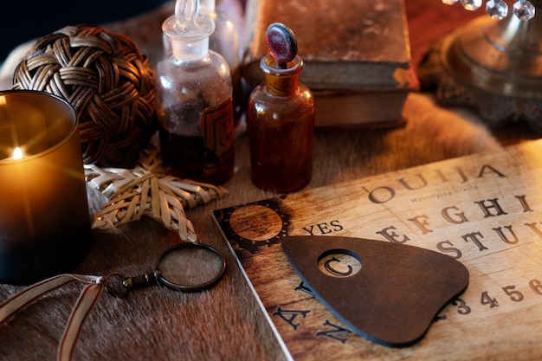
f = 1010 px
Question: Check the length of the magnifying glass. (Unit: meters) Answer in a sentence.
Answer: I'd guess 0.080 m.

Question: What is the longest measurement of the straw star ornament in meters? Tell me briefly.
Answer: Around 0.097 m, longest side.

Question: How much jaw opening does the small glass bottle at (x=281, y=118) require in meters? Tell me briefly.
Answer: Probably around 0.047 m.

Question: Hey, how wide's the dark bottle stopper in meters? Tell me briefly.
Answer: 0.020 m

Question: What's the range from the camera to the straw star ornament in meters? Answer in a sentence.
Answer: I'd estimate 0.706 m.

Question: Give the true size of the woven wicker ball along its longest axis. (Unit: meters) Tell me briefly.
Answer: 0.103 m.

